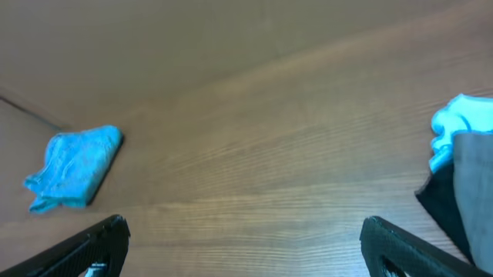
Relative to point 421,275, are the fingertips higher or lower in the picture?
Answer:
Higher
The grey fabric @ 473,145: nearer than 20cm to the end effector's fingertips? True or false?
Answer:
False
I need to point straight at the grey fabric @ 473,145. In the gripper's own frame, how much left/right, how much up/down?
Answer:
Right: 26.1cm, down: 5.4cm
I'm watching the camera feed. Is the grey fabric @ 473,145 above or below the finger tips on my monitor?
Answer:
Above
